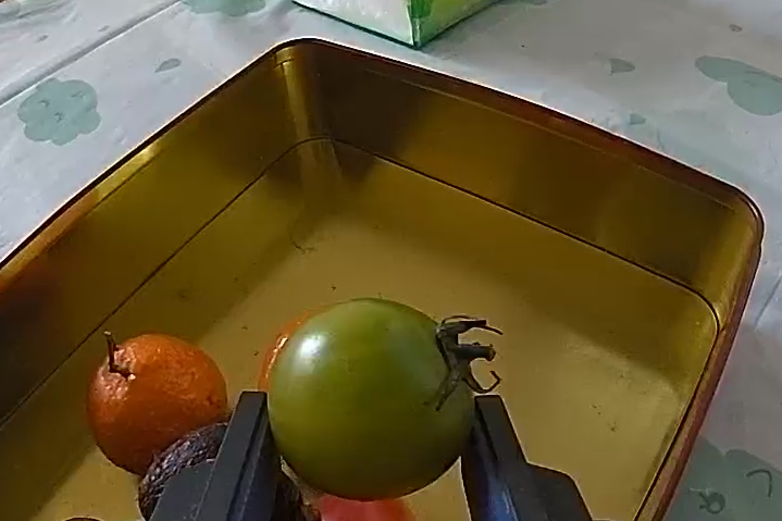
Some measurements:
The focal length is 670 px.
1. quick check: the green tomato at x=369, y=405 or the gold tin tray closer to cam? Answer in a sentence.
Between the green tomato at x=369, y=405 and the gold tin tray, the lens is nearest to the green tomato.
